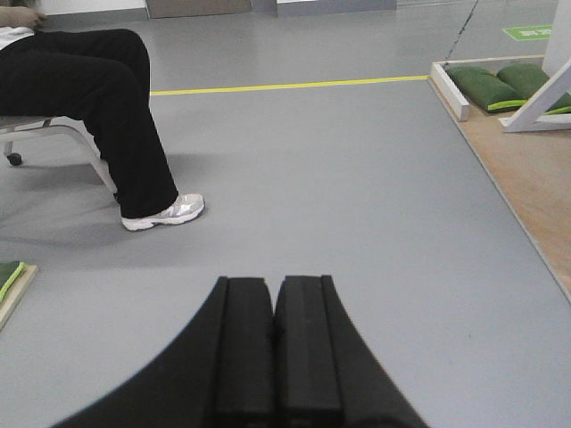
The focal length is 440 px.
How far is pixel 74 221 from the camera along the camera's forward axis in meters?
1.596

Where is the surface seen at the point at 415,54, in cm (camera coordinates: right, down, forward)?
(83.4, -82.6, 265.6)

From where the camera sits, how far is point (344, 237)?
1.405 meters

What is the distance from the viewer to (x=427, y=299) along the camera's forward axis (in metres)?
1.179

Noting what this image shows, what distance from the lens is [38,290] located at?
133.2 cm

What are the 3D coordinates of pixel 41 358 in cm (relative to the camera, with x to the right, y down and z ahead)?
(-59.8, 42.3, 113.5)

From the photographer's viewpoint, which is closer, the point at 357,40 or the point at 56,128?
the point at 56,128

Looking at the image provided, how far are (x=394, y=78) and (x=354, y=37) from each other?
0.771 meters

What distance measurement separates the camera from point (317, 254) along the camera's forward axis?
1353 mm

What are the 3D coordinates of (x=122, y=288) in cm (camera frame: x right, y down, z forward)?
(-45.1, 28.3, 130.8)

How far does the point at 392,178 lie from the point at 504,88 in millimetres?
754

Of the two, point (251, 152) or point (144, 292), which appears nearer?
point (144, 292)

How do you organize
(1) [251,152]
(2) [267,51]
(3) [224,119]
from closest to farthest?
(1) [251,152], (3) [224,119], (2) [267,51]

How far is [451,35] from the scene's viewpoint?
2897mm

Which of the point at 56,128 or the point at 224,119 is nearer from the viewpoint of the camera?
the point at 56,128

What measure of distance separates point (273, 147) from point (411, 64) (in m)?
1.142

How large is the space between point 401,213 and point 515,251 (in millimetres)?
348

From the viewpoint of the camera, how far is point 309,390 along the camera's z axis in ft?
0.321

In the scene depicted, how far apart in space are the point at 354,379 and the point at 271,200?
149.9cm

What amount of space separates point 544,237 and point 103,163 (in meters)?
1.449

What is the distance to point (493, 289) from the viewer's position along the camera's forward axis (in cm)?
118.9

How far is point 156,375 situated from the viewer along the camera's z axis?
0.320ft

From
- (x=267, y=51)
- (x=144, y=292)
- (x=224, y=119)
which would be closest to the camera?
(x=144, y=292)
